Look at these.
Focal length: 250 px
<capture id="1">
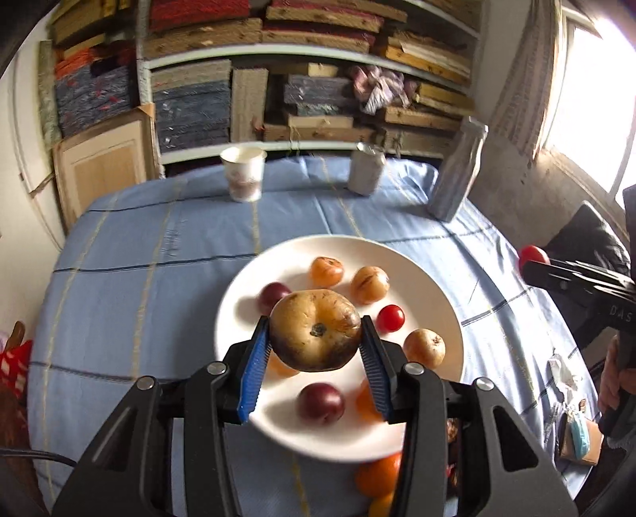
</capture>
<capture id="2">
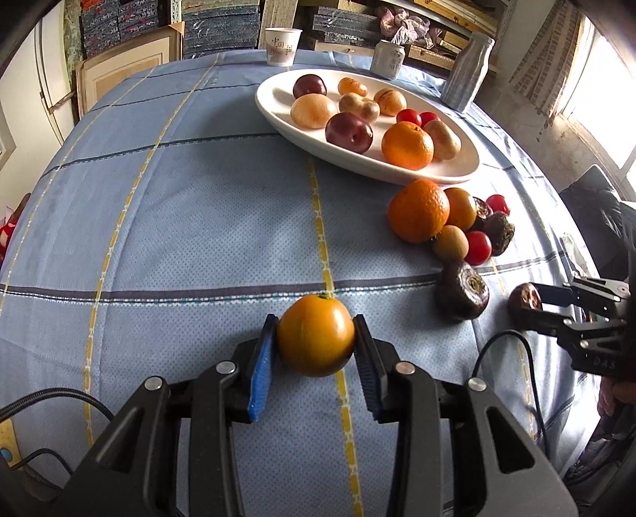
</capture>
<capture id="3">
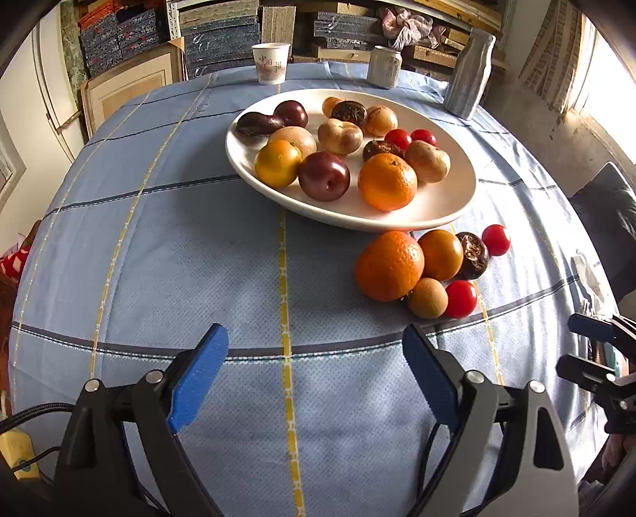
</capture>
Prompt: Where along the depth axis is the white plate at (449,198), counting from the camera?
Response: Seen from the camera, the white plate at (449,198) lies at a depth of 19.8cm.

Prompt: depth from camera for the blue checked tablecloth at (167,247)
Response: The blue checked tablecloth at (167,247) sits 17.6cm from the camera.

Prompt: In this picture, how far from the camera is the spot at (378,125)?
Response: In this image, the depth of the spot at (378,125) is roughly 24.3cm.

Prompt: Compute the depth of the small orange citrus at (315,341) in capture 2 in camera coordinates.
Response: From the look of it, the small orange citrus at (315,341) in capture 2 is 9.5cm from the camera.

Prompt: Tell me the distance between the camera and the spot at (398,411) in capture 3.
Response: The camera's distance to the spot at (398,411) in capture 3 comes out to 12.6cm.

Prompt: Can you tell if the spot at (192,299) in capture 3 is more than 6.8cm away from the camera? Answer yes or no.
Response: Yes.

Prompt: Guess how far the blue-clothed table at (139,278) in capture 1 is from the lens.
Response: The blue-clothed table at (139,278) in capture 1 sits 27.2cm from the camera.

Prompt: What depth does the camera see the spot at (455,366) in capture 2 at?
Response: Relative to the camera, the spot at (455,366) in capture 2 sits at a depth of 13.0cm.

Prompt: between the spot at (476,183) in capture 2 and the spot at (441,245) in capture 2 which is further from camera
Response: Between the spot at (476,183) in capture 2 and the spot at (441,245) in capture 2, the object deeper in the scene is the spot at (476,183) in capture 2.

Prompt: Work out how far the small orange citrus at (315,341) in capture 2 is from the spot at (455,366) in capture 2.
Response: Going straight from the small orange citrus at (315,341) in capture 2 to the spot at (455,366) in capture 2 covers 10.4cm.

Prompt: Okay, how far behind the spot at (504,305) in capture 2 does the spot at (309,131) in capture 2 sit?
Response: Measured from the camera, the spot at (309,131) in capture 2 sits behind the spot at (504,305) in capture 2 by 5.3cm.

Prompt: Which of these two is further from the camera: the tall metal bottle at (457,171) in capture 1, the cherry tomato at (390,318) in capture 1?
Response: Comparing how far the tall metal bottle at (457,171) in capture 1 and the cherry tomato at (390,318) in capture 1 are from the camera, the farther is the tall metal bottle.

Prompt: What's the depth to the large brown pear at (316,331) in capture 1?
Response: From where the picture was taken, the large brown pear at (316,331) in capture 1 is about 10.5cm away.

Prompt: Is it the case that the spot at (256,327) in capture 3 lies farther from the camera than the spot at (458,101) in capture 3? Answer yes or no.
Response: No.

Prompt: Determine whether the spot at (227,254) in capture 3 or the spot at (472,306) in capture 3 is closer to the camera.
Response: Depth-wise, of the spot at (227,254) in capture 3 and the spot at (472,306) in capture 3, the nearer is the spot at (472,306) in capture 3.

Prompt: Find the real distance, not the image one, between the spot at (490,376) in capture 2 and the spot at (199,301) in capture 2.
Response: The 3D distance between the spot at (490,376) in capture 2 and the spot at (199,301) in capture 2 comes to 20.1cm.

